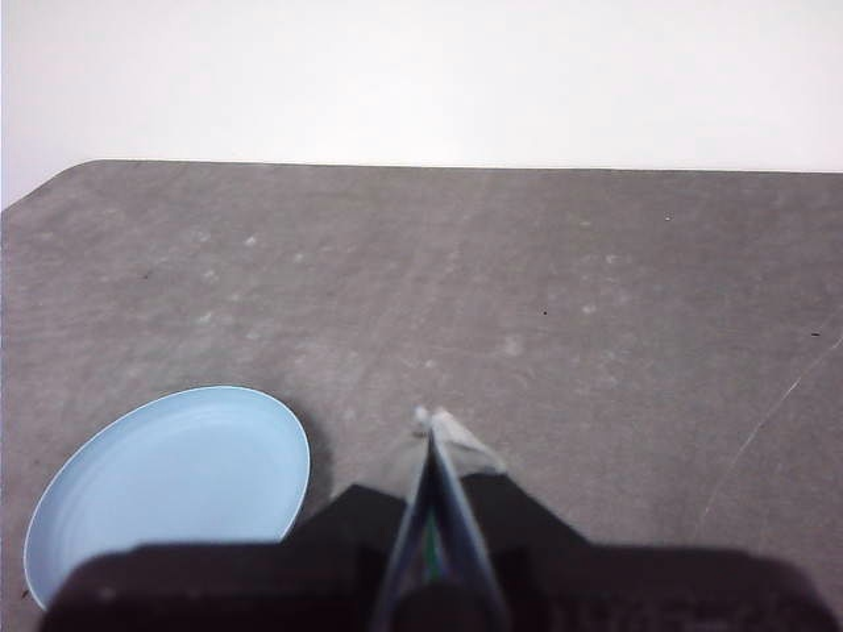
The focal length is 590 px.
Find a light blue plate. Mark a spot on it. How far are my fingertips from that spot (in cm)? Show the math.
Where the fingertips would meet: at (431, 428), depth ≈ 13.4 cm
Light blue plate: at (203, 464), depth ≈ 47.0 cm
Ahead = object depth - fingertip depth = 47.0 - 13.4 = 33.6 cm
Right of the fingertips ≈ -18.0 cm
Down from the fingertips ≈ 9.2 cm
Straight-line distance = √(ahead² + right² + down²) = √(33.6² + (-18.0)² + 9.2²) = 39.2 cm
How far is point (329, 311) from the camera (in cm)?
60.7
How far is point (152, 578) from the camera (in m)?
0.053
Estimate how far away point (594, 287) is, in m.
0.587
